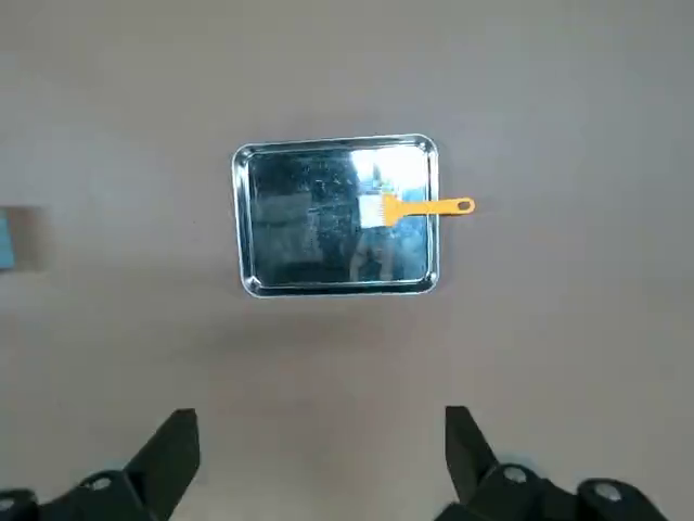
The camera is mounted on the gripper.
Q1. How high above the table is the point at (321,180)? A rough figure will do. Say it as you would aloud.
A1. zero inches

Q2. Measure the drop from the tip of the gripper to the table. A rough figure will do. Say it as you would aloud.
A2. seventeen inches

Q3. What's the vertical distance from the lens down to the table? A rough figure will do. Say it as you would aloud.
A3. twenty-two inches

